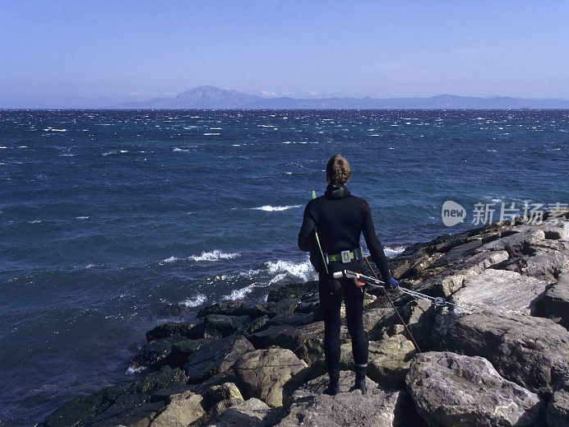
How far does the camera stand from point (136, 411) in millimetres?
6455

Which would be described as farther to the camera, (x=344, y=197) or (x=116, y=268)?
(x=116, y=268)

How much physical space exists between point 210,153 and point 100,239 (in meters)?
29.6

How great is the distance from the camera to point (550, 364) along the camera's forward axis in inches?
166

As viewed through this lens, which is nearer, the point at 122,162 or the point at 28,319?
the point at 28,319

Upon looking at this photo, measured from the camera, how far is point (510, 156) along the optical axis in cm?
4324

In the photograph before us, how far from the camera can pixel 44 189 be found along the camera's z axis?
27653mm

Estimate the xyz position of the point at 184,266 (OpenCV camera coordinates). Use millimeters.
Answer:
(-3468, 1857, 15744)

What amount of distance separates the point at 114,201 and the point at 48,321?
14005 mm

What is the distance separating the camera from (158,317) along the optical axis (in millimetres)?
12320

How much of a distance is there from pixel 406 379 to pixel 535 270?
407cm

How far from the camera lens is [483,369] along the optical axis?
4.09 meters

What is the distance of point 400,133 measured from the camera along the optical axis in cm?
7375

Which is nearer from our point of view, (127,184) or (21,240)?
(21,240)

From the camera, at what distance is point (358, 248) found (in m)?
4.17

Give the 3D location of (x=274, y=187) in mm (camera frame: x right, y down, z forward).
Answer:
(-661, -1658, 29305)

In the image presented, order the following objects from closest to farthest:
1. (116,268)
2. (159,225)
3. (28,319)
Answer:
(28,319) → (116,268) → (159,225)

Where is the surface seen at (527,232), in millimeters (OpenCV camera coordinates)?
(5396, 420, 9873)

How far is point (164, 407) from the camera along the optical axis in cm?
588

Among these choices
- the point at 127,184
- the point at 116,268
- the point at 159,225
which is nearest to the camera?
the point at 116,268

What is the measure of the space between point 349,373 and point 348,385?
0.23 metres

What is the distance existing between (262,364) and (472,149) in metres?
49.6

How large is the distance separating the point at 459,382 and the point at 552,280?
389cm
